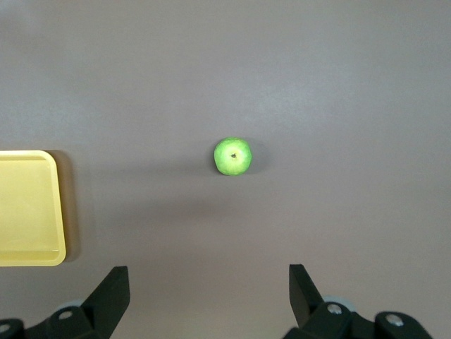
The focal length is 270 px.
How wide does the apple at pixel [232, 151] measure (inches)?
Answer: 2.9in
